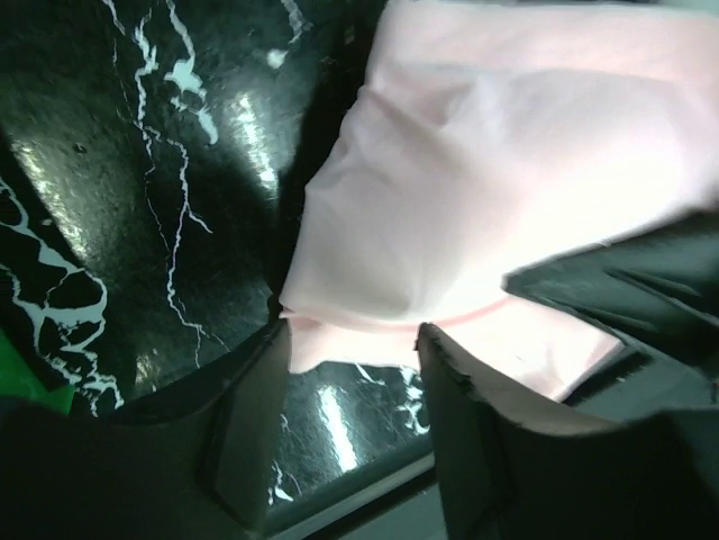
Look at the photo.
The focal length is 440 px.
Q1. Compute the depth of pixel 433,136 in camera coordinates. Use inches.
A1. About 5.3 inches.

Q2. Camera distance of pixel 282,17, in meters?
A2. The camera is 0.146 meters from pixel 282,17.

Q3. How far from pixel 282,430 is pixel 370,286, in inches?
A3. 3.7 inches or so.

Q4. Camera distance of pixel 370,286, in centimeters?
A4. About 15.4 centimeters from the camera.

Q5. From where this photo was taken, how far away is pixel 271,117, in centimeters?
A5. Looks like 15.5 centimeters.

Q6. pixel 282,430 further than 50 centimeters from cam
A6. no

